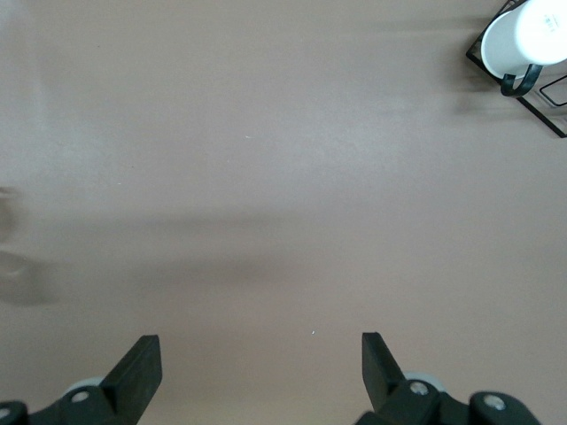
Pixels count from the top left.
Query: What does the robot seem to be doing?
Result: It may be placing a mug on a rack or getting ready to take it off, but a single photo doesn't make that certain.
Query: does the white cup located at (529, 32) sit further than 60 cm away from the lens
Answer yes or no.
Result: No.
Query: Point (236, 69) — depth? Use cm. Roughly is fine.
Result: 58 cm.
Query: Work out how far point (252, 290) is from the camera's viewpoint. Use cm. Roughly is fine.
Result: 63 cm.
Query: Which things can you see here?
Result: A white mug, a black rack, a pale surface and black gripper fingers.
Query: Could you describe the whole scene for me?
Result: A smooth, pale greyish-beige surface fills most of the view, with soft shadows and reflections on it. A white mug with a black handle is at a black wire rack in the top right corner. Two black gripper fingers reach in from the bottom edge.
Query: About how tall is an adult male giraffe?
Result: An adult male giraffe usually stands around 5 to 5.5 metres tall.
